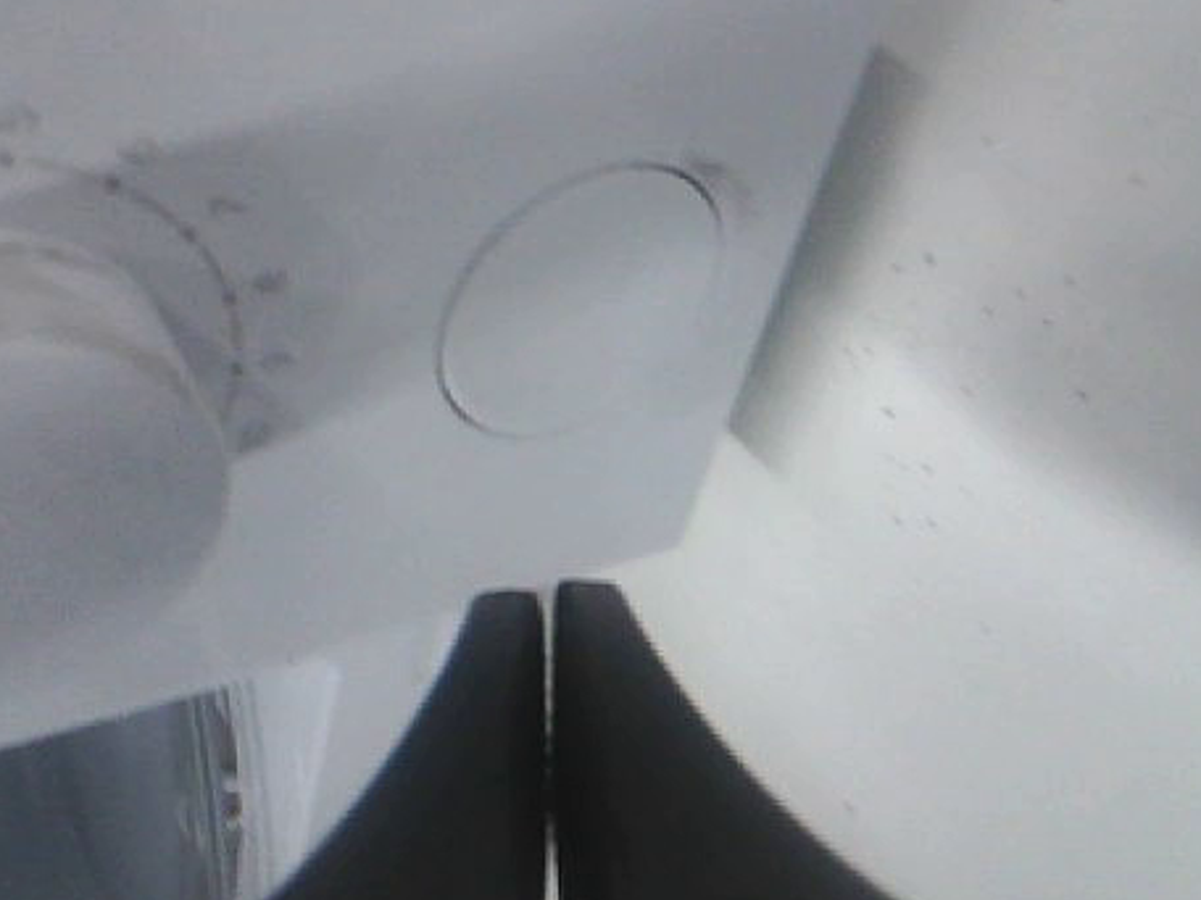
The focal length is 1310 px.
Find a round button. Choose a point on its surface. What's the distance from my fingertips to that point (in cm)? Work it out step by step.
Where the fingertips would meet: at (520, 684), depth ≈ 12.0 cm
Round button: at (578, 309), depth ≈ 12.8 cm
Ahead = object depth − fingertip depth = 12.8 − 12.0 = 0.8 cm
Right of the fingertips ≈ 0.6 cm
Down from the fingertips ≈ -3.4 cm
Distance = √(ahead² + right² + down²) = √(0.8² + 0.6² + (-3.4)²) = 3.5 cm
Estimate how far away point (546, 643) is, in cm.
10.7
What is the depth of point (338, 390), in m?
0.121
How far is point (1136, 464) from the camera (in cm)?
12.7
